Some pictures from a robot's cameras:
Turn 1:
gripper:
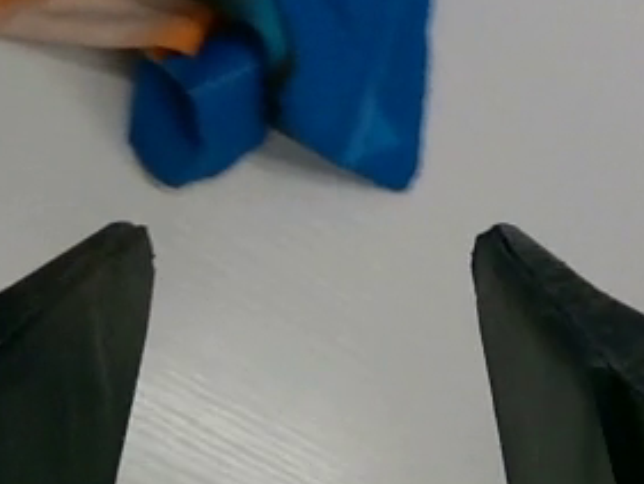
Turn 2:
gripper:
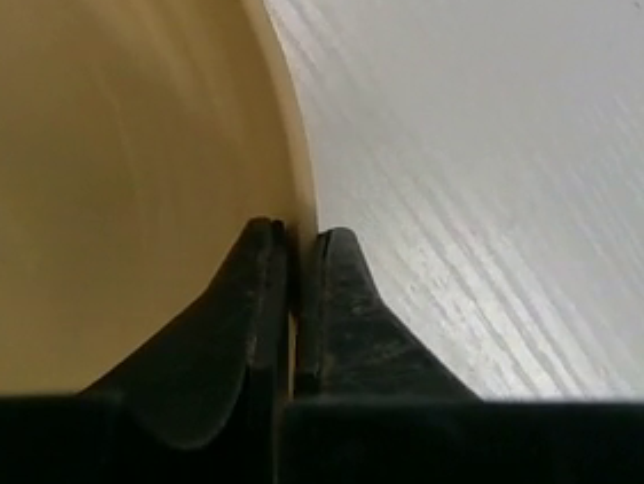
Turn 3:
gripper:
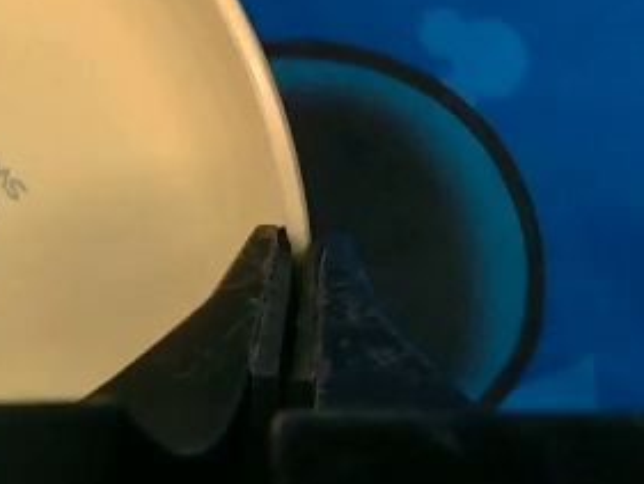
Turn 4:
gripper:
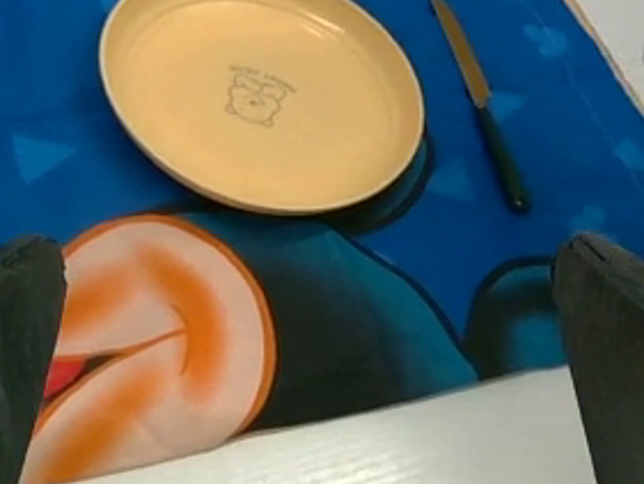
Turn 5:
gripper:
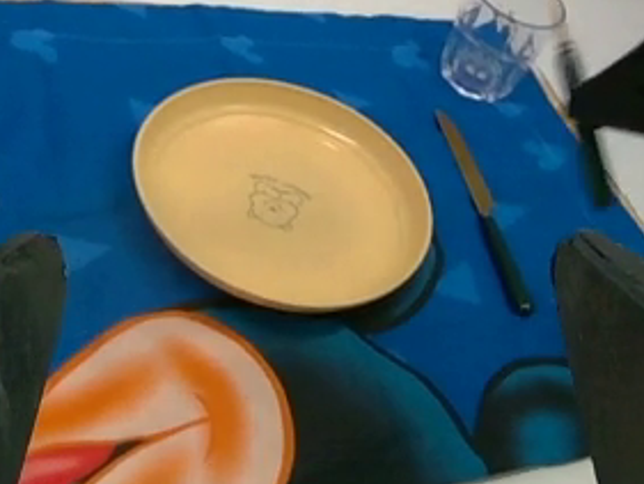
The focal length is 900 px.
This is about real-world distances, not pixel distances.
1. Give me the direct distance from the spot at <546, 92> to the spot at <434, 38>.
11.0 centimeters
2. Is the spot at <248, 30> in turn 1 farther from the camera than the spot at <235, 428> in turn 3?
yep
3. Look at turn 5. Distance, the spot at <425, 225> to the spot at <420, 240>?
1.1 centimeters
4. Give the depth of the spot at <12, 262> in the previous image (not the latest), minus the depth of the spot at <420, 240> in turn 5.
-46.0 centimeters
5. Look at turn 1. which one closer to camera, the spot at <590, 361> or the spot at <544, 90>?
the spot at <590, 361>
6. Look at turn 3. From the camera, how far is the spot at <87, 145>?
16.2 centimeters
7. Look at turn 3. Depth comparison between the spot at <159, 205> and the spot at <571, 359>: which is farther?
the spot at <571, 359>
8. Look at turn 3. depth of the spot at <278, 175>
14.1 centimeters
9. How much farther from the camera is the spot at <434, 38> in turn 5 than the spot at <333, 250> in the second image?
65.0 centimeters
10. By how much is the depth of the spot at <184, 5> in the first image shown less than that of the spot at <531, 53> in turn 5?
48.2 centimeters
